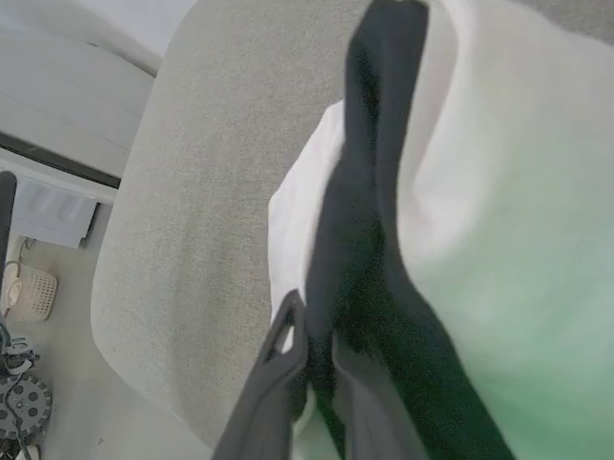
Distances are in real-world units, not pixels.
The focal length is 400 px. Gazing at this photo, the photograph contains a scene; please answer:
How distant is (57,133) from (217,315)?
34.75 inches

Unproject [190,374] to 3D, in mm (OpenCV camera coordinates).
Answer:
(-88, 109, 302)

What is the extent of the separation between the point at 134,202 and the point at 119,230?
4.1cm

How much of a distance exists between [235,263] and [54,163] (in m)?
0.913

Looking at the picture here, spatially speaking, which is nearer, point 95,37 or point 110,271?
point 110,271

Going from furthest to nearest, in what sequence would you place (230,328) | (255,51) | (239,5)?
1. (239,5)
2. (255,51)
3. (230,328)

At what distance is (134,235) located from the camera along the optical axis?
0.435m

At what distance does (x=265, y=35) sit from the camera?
36.5 centimetres

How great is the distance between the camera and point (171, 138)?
17.24 inches

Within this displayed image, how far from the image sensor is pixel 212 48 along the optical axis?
43.9 centimetres

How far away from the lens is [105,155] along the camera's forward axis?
40.45 inches

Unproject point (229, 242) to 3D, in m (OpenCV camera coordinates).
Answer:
(-0.058, 0.009, 0.302)

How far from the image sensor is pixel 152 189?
431 mm

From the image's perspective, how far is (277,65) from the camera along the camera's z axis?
0.329m

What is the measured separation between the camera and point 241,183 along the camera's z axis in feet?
1.009

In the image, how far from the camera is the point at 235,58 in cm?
38.8

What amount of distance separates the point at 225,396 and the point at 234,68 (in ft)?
0.938

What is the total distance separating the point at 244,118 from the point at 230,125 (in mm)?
19

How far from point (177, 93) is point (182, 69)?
38 mm

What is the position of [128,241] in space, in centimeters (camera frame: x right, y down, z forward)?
(-19.2, 1.3, 44.1)

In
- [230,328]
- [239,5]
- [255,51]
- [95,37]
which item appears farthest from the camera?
[95,37]

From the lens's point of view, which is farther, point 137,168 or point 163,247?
point 137,168

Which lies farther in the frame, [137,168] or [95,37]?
[95,37]
